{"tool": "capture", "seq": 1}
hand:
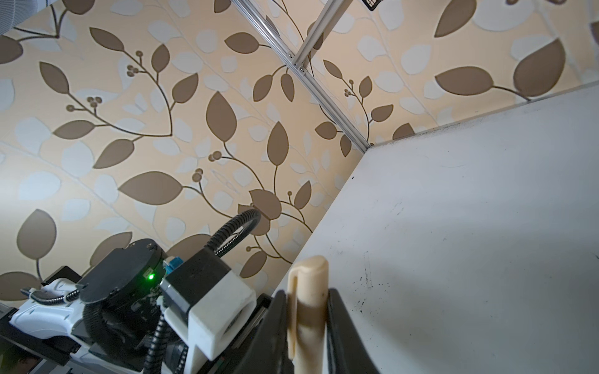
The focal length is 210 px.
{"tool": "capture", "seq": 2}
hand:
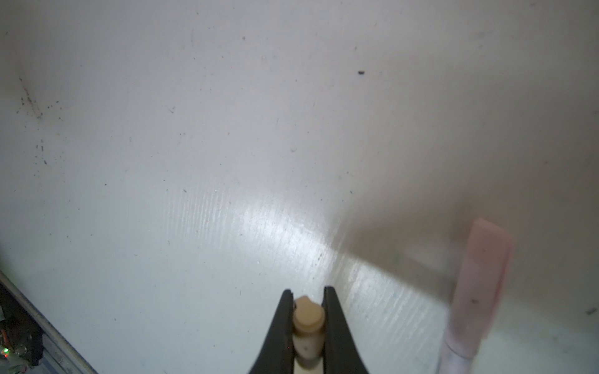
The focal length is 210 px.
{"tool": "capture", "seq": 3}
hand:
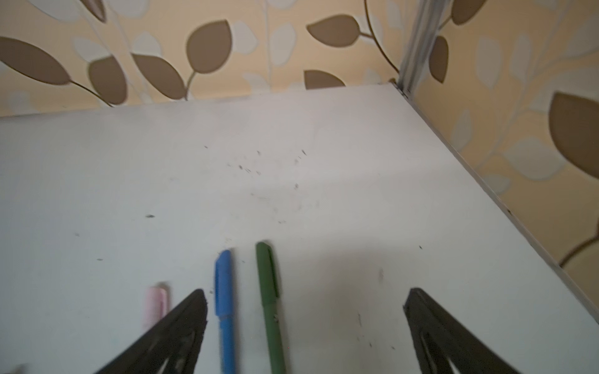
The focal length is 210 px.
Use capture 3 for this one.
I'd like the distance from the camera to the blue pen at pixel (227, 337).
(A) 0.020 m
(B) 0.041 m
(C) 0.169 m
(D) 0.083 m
C
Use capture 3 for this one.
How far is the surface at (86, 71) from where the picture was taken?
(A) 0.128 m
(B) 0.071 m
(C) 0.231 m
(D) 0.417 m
D
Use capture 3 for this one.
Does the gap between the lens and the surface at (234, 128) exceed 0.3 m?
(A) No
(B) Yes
B
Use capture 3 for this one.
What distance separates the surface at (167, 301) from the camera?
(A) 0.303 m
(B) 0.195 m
B
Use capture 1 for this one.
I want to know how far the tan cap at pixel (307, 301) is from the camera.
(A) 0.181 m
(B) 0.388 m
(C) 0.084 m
C
